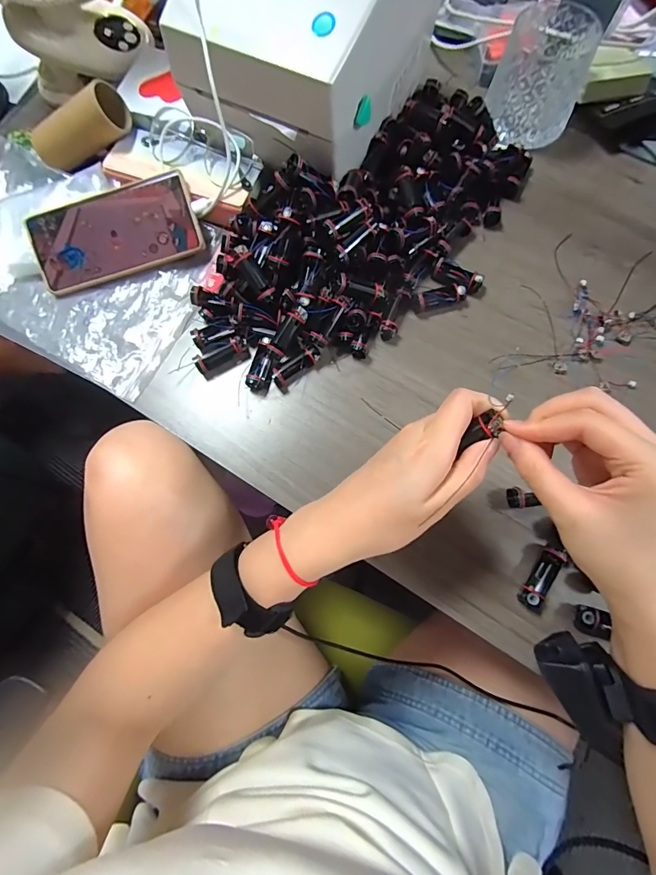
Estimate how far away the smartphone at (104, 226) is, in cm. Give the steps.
Edge pixels: (36, 261), (192, 209)
Actual size parallel to the image plane ~ 16.0 cm
Size in the image = sqrt((192 - 36)**2 + (261 - 209)**2) = 164 px
Focal length ~ 410 px
Distance = focal length * actual size / size in the image = 410 * 16.0 / 164 = 40.0 cm
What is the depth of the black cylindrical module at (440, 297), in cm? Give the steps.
Edge pixels: (412, 305), (466, 291)
Actual size parallel to the image plane ~ 5.2 cm
Size in the image = sqrt((466 - 412)**2 + (305 - 291)**2) = 56 px
Distance = focal length * actual size / size in the image = 410 * 5.2 / 56 = 38.1 cm
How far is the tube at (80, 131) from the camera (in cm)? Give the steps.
Edge pixels: (41, 159), (121, 97)
Actual size parallel to the image plane ~ 10.3 cm
Size in the image = sqrt((121 - 41)**2 + (159 - 97)**2) = 101 px
Distance = focal length * actual size / size in the image = 410 * 10.3 / 101 = 41.8 cm
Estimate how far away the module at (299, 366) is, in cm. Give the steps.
Edge pixels: (275, 386), (318, 348)
Actual size parallel to the image plane ~ 5.2 cm
Size in the image = sqrt((318 - 275)**2 + (386 - 348)**2) = 57 px
Distance = focal length * actual size / size in the image = 410 * 5.2 / 57 = 37.4 cm
